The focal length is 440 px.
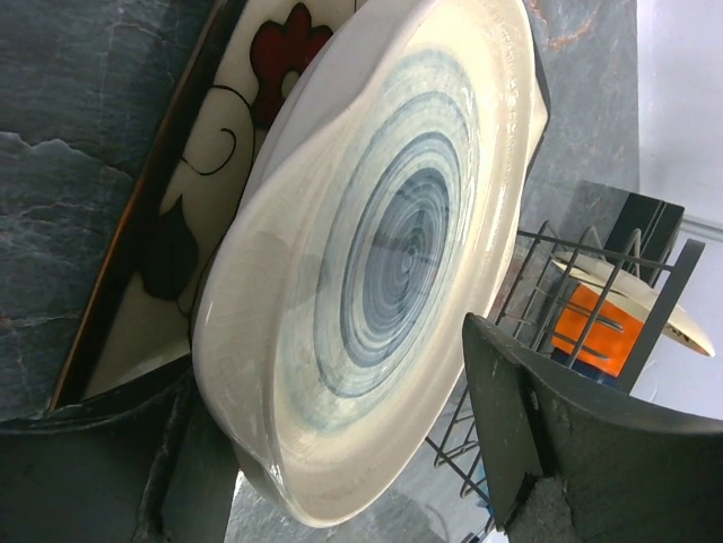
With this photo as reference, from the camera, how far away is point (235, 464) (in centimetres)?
11.9

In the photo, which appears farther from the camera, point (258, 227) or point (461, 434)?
point (461, 434)

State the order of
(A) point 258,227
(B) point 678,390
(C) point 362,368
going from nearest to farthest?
(A) point 258,227, (C) point 362,368, (B) point 678,390

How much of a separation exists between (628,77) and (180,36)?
1.513ft

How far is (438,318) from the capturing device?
22.8cm

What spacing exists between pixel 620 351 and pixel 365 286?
412 millimetres

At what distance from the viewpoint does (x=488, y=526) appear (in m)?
0.922

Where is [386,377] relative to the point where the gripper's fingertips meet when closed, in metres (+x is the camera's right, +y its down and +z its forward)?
(0.010, 0.028, 0.051)

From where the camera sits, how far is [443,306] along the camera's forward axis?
22.7 cm

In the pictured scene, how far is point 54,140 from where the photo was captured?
9.6 cm

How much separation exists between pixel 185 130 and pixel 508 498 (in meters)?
0.113

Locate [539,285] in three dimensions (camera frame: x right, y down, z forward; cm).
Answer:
(17.9, 1.3, 46.0)

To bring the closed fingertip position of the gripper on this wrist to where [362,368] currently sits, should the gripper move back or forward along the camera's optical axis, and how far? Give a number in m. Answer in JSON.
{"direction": "forward", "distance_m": 0.031}

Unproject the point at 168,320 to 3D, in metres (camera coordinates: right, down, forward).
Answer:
(-0.054, 0.013, 0.119)

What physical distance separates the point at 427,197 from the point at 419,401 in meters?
0.099

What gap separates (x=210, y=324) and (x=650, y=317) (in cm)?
27.1

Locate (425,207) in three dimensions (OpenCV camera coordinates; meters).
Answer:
(0.024, -0.027, 0.182)

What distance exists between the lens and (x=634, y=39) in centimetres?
39.6

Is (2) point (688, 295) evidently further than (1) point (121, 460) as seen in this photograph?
Yes

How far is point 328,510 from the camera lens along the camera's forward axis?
15.2cm

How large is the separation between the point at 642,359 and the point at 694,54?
363mm

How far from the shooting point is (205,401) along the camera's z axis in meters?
0.092

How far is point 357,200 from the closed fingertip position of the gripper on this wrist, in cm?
4.2

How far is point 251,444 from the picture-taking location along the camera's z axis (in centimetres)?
10.6

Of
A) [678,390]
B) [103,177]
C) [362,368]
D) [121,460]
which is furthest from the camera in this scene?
[678,390]

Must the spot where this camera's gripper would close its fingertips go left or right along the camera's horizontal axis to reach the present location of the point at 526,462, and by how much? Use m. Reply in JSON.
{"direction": "right", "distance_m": 0.035}
